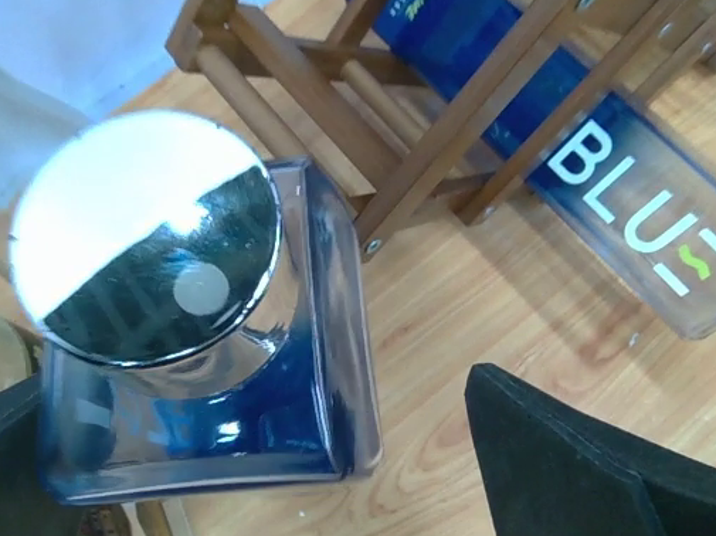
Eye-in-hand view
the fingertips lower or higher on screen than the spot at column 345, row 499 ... higher
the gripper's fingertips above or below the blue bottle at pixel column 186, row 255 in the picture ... below
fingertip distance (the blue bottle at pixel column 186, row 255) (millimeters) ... 76
